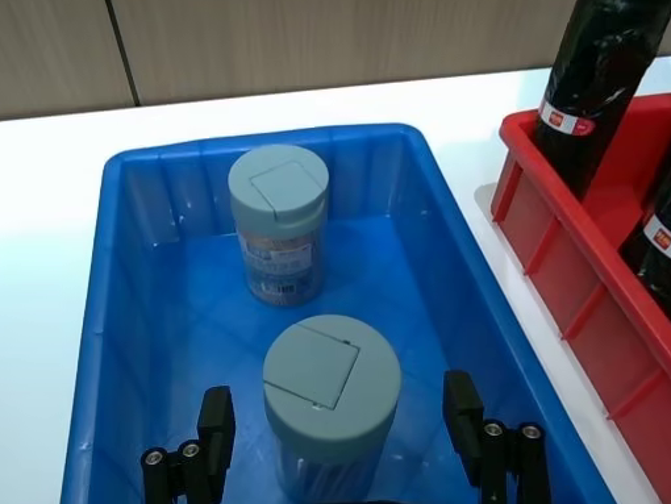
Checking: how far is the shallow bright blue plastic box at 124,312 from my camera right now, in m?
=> Around 0.230 m.
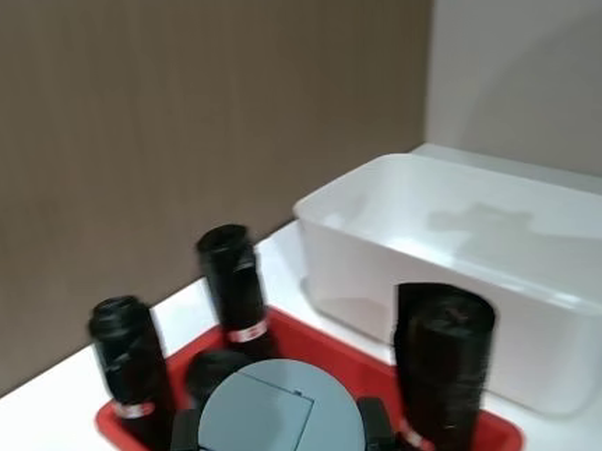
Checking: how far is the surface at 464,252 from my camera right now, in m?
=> Around 0.642 m.
